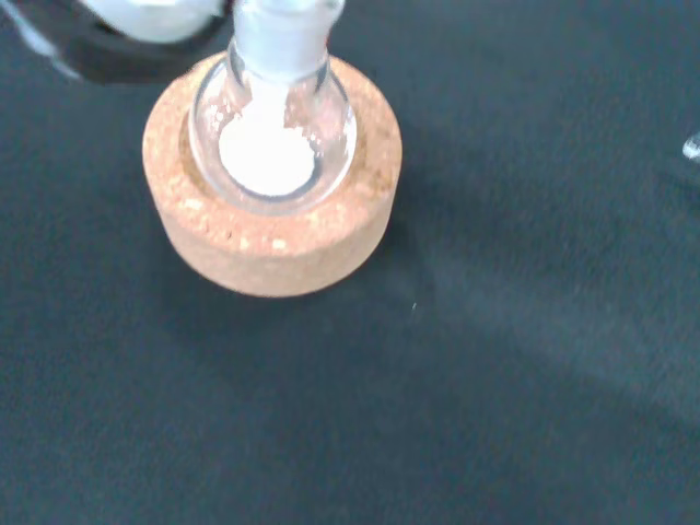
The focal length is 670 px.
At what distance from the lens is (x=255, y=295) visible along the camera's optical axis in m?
0.21

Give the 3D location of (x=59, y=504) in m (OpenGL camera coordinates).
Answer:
(-0.078, -0.064, -0.179)

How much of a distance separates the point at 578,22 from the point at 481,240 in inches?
4.60

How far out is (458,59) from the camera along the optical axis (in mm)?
266

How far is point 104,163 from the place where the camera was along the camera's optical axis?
9.02 inches

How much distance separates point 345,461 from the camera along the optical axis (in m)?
0.19

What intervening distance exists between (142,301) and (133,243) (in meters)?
0.02

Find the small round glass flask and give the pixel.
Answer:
(272, 139)

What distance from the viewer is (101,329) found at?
0.665 feet

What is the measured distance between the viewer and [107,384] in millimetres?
195

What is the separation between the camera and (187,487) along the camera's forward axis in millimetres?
184

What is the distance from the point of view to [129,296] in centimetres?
20.8

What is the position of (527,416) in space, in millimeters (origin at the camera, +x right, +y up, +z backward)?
(53, -46, -202)

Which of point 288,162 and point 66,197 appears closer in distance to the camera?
point 288,162

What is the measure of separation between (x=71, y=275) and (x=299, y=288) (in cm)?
7.1

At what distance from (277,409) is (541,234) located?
109 millimetres

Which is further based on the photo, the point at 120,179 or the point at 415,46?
the point at 415,46

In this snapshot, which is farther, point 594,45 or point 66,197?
point 594,45
